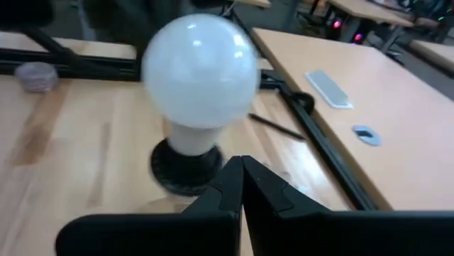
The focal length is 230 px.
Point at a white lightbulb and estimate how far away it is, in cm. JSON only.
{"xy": [201, 73], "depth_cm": 9.7}
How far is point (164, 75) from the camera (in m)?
0.099
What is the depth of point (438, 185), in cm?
51.0
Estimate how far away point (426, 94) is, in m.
0.895
